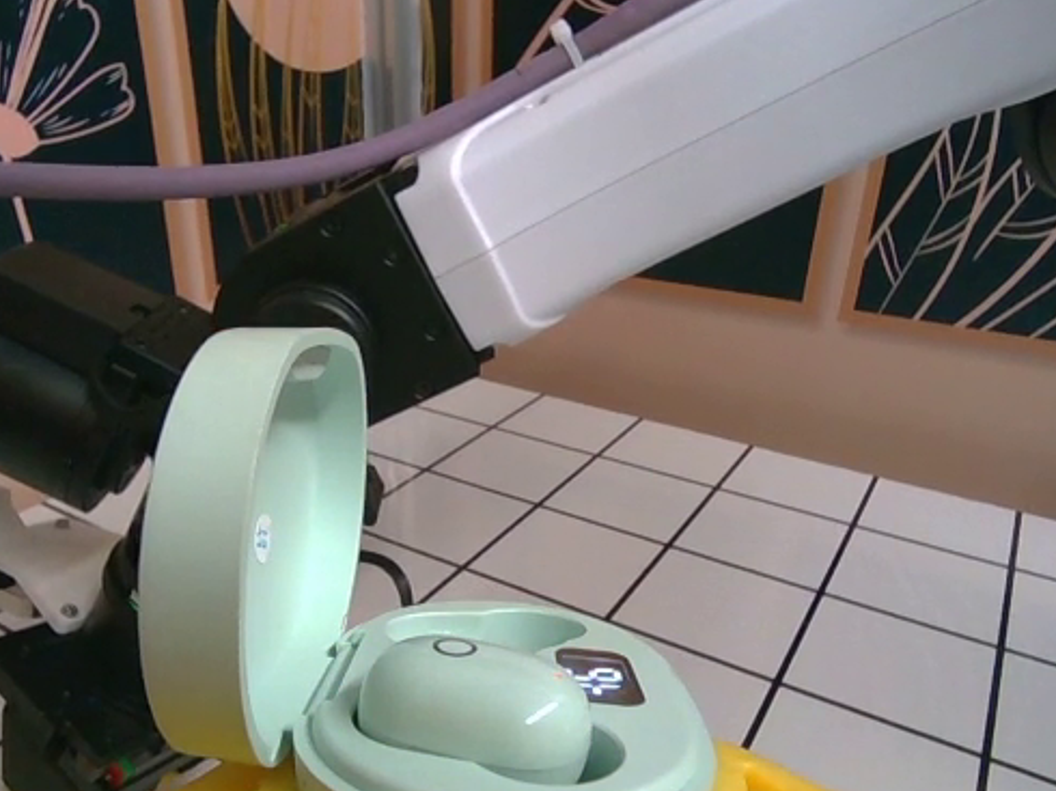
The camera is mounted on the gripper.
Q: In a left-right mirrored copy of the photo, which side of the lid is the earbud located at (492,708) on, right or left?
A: left
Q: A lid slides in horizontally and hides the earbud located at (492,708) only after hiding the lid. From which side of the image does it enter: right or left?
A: left
